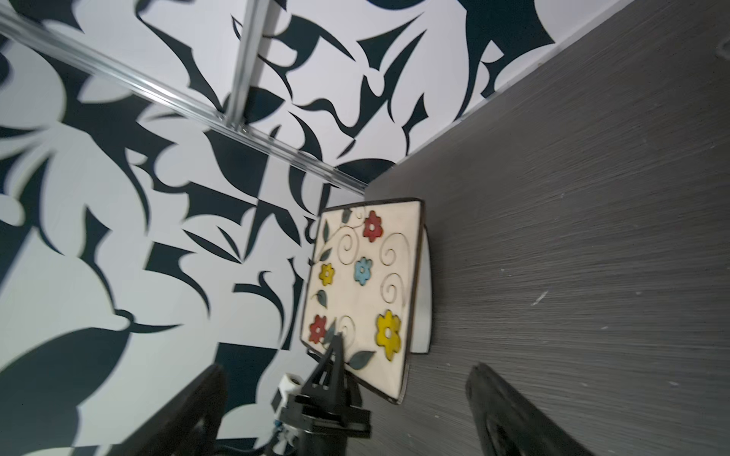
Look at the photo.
Q: The surface at (82,199) and the surface at (597,83): which of them is farther from the lens?
A: the surface at (82,199)
Q: Checking: how far is the surface at (133,281) from the surface at (587,228) (cm)?
A: 73 centimeters
Q: Is the surface at (587,228) nearer than 47 centimeters to the camera or not?
A: yes
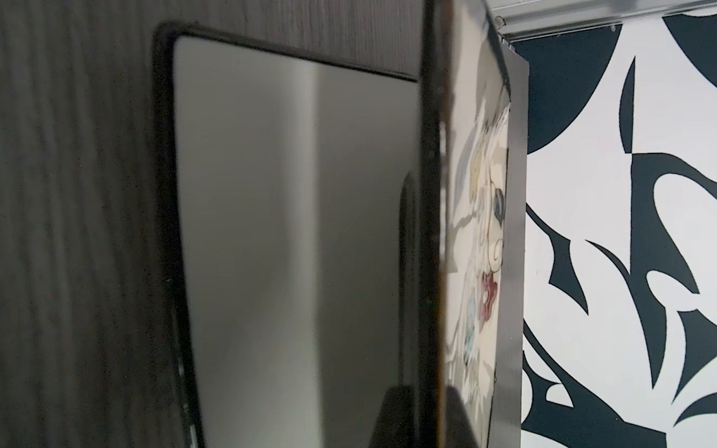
Q: The surface at (429,411) and the surface at (163,252): which of them is farther from the lens?
A: the surface at (163,252)
Q: Checking: how far is the surface at (441,434) from the surface at (678,335) (cm)?
A: 49 centimeters
Q: Is the surface at (71,71) nearer than 6 centimeters to the camera or not?
A: no
